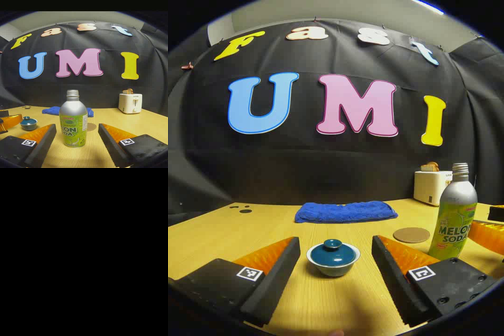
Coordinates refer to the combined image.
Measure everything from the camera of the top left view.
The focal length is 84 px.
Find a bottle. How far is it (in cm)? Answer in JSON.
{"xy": [73, 121], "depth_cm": 16.6}
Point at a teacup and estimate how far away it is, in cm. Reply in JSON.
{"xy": [28, 123], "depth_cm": 27.2}
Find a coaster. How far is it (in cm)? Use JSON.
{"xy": [91, 126], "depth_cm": 34.7}
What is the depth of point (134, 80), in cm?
56.6
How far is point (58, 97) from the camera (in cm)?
69.1
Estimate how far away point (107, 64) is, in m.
0.58
